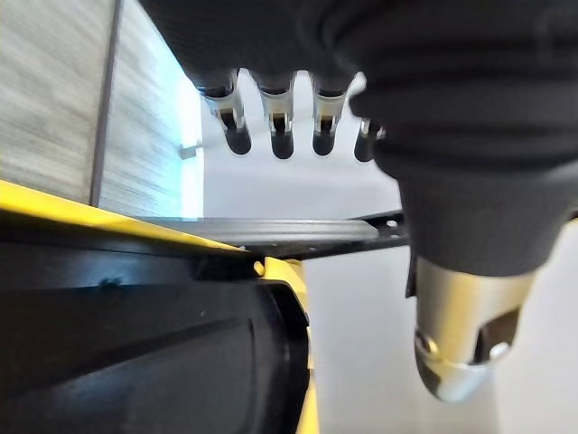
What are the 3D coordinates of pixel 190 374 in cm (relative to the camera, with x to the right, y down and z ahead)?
(-6.3, 8.4, 16.8)

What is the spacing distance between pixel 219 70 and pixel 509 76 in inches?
3.02

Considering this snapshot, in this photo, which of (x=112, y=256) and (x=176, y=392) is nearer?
(x=112, y=256)

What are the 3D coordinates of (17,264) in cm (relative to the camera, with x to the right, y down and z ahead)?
(-9.9, 1.1, 10.0)

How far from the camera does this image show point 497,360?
0.082 m

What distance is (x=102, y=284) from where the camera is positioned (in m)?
0.126

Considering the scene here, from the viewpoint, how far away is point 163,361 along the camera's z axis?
0.506 feet

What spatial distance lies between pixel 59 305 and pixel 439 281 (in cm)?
14.0

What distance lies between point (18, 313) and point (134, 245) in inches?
1.76

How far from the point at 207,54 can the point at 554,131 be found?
0.268 feet

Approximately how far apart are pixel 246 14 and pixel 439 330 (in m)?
0.094

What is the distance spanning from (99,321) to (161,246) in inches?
1.66

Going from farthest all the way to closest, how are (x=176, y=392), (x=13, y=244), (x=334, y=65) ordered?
(x=176, y=392), (x=13, y=244), (x=334, y=65)

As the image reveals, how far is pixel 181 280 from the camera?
0.163 metres

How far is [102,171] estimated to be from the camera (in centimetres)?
61.2

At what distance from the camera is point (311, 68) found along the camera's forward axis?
2.95 inches

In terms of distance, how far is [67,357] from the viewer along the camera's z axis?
4.54 inches

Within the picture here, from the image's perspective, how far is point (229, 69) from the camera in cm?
8.6

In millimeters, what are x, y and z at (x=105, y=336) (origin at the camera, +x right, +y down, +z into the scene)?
(-87, 47, 129)

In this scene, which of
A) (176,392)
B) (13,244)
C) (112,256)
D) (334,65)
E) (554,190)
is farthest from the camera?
(176,392)

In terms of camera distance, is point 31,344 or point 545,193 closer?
point 545,193

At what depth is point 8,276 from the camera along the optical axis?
0.098 meters
